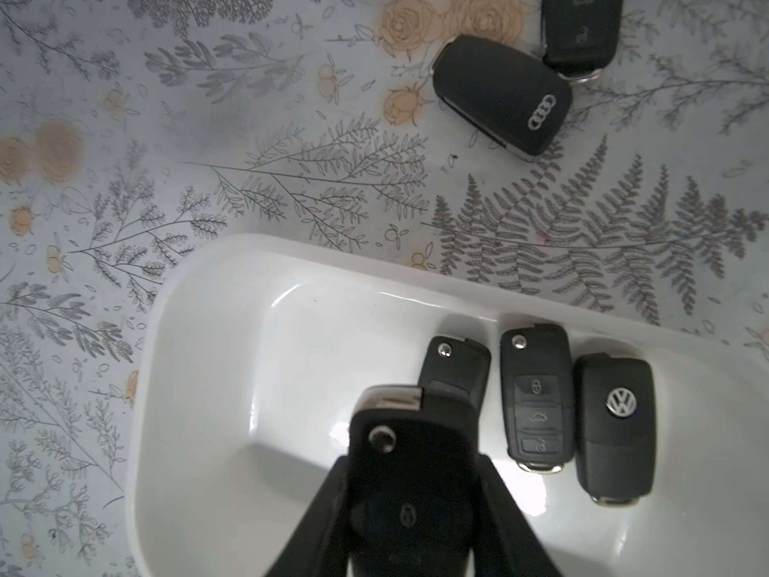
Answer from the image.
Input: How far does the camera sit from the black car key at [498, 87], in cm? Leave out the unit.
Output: 15
